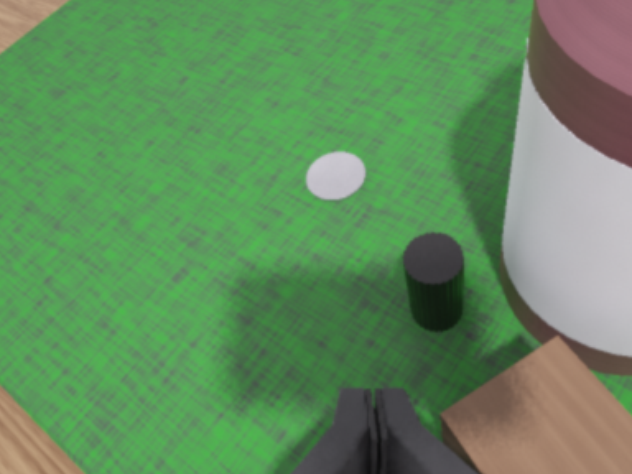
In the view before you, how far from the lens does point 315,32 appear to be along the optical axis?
0.854 feet

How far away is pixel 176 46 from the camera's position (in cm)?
27.6

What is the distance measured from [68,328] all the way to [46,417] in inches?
1.22

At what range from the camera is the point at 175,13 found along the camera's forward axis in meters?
0.293

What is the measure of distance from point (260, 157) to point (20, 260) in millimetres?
102

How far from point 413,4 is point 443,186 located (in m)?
0.108

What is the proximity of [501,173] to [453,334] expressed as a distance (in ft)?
0.211

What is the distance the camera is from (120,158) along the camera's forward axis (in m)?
0.241

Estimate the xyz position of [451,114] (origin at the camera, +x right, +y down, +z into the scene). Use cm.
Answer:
(5.3, -4.8, 21.4)

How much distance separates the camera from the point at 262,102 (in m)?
0.241

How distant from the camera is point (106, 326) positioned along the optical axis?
0.195 m

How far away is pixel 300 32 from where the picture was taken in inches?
10.33

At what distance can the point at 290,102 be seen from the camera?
23.7 centimetres

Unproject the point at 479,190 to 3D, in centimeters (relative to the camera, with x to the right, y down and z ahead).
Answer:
(5.8, -1.7, 19.2)

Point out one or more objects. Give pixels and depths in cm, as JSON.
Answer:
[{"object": "cap", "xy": [435, 280], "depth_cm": 14.2}, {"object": "coin", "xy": [336, 176], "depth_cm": 20.7}, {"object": "block", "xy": [553, 441], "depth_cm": 11.4}]
